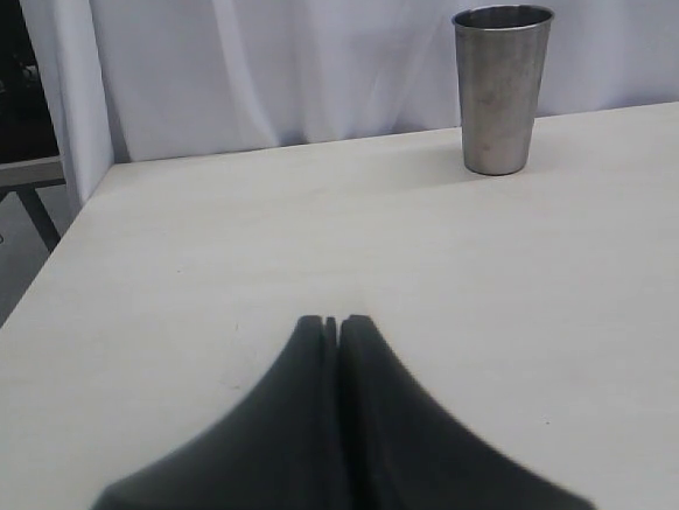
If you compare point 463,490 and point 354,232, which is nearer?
point 463,490

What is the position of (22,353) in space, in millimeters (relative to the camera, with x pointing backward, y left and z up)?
(-420, 227, -70)

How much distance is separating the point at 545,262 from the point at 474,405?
0.154m

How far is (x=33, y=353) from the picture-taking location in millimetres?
419

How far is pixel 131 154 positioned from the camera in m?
0.676

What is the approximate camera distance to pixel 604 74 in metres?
0.655

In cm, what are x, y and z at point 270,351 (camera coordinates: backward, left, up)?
(-39.3, 4.7, -6.5)

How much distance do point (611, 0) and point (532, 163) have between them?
207mm

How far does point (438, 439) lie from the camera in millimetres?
74

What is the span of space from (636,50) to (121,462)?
652mm

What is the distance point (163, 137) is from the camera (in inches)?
26.13

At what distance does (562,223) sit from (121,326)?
0.362 m

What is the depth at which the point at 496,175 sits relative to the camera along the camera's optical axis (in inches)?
22.28

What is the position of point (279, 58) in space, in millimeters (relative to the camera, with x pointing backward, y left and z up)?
(-619, 65, 214)

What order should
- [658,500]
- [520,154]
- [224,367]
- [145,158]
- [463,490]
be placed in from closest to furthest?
[463,490] < [658,500] < [224,367] < [520,154] < [145,158]

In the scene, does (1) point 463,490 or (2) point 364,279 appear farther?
(2) point 364,279

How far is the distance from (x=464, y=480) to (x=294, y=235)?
0.454 metres

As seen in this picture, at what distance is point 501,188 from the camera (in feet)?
1.781

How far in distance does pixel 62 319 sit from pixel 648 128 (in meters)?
0.599

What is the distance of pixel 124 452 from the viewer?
0.339m

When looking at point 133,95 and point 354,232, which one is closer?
point 354,232

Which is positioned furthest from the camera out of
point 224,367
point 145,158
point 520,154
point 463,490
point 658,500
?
point 145,158

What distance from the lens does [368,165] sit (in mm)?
616
